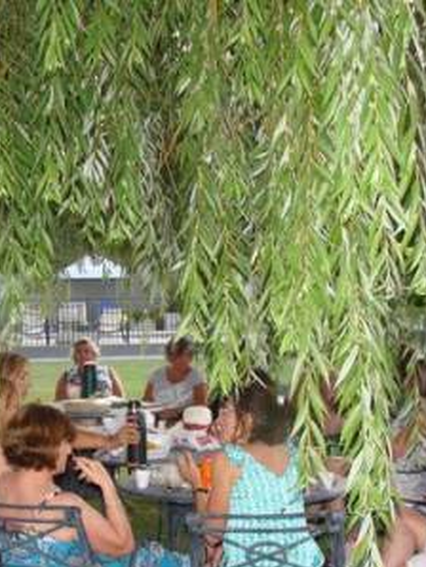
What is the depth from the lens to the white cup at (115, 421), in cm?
678.5
